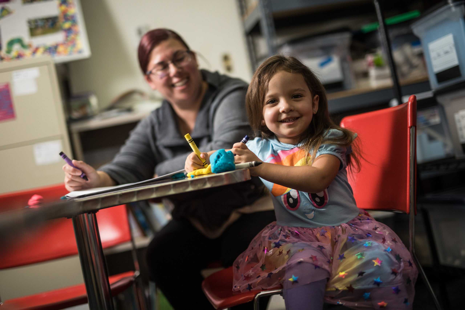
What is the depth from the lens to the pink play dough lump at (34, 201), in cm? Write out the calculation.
Edge pixels: (28, 200), (43, 200)
Physical size across the line of sight ≈ 3.8 cm
Size in pixels = 43 - 28 = 15 px
Focal length ≈ 370 px
Distance from the camera = focal length · physical size / size in pixels = 370 · 3.8 / 15 = 93.7 cm
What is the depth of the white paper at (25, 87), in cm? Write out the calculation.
Edge pixels: (12, 86), (37, 86)
Physical size across the line of sight ≈ 12.3 cm
Size in pixels = 37 - 12 = 25 px
Distance from the camera = focal length · physical size / size in pixels = 370 · 12.3 / 25 = 182.0 cm
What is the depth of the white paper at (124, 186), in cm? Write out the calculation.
Edge pixels: (62, 197), (185, 173)
Physical size across the line of sight ≈ 28.7 cm
Size in pixels = √((185 - 62)² + (197 - 173)²) = 125 px
Distance from the camera = focal length · physical size / size in pixels = 370 · 28.7 / 125 = 85.0 cm
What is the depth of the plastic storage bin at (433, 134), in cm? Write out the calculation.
Edge pixels: (436, 105), (436, 160)
Physical size across the line of sight ≈ 26.4 cm
Size in pixels = 160 - 105 = 55 px
Distance from the camera = focal length · physical size / size in pixels = 370 · 26.4 / 55 = 177.6 cm
